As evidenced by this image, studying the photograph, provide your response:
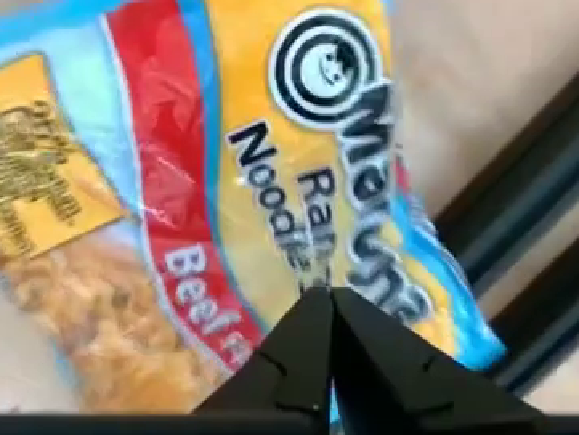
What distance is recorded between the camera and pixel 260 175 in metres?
0.12

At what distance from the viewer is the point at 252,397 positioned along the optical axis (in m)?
0.06

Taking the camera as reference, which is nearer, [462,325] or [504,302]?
[462,325]

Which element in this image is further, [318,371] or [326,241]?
[326,241]

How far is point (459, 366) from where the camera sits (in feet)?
0.23

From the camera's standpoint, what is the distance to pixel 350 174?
0.12m

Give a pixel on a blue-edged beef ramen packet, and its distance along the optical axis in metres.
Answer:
(194, 167), 0.114 metres

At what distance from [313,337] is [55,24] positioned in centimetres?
7.7

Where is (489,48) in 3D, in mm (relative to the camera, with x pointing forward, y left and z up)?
(153, -59, 50)

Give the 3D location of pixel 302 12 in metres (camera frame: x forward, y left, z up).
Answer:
(0.108, -0.003, 0.043)

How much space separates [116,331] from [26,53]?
6.7 centimetres

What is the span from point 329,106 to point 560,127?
0.09m

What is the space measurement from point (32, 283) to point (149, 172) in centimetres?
4.0

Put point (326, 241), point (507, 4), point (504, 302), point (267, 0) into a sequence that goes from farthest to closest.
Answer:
1. point (504, 302)
2. point (507, 4)
3. point (326, 241)
4. point (267, 0)

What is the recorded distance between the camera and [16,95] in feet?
0.34

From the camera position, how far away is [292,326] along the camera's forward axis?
0.274ft

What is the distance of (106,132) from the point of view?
107 millimetres

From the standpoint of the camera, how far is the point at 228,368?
135 millimetres
